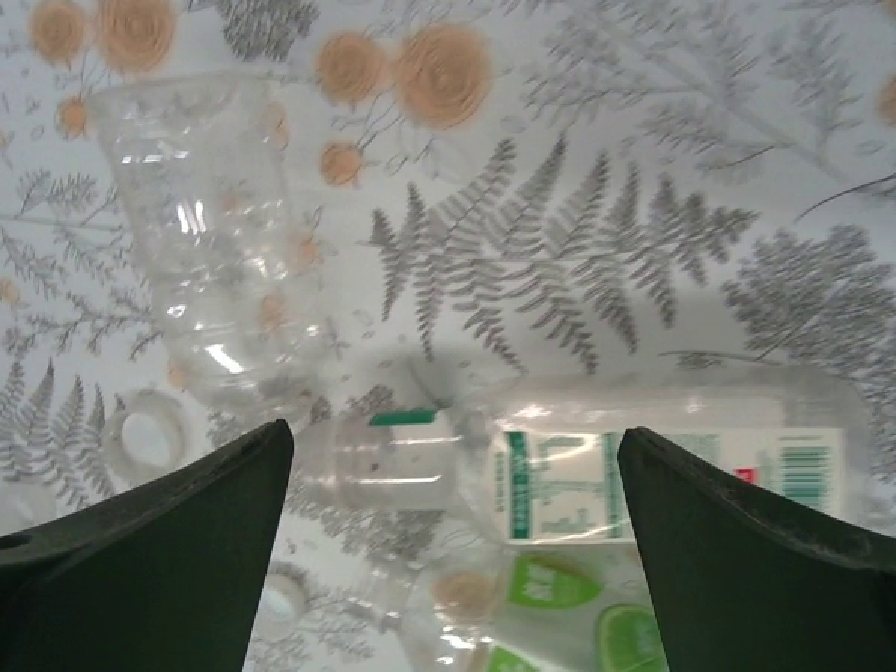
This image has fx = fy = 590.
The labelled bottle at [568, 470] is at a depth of 0.21 metres.
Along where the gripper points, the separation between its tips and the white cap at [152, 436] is 0.09 metres.
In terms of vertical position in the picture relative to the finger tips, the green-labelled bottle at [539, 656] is further down.
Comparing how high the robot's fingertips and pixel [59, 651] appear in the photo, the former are higher.
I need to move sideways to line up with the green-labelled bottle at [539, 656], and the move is 0.03 metres to the right.
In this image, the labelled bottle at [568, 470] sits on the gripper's right.
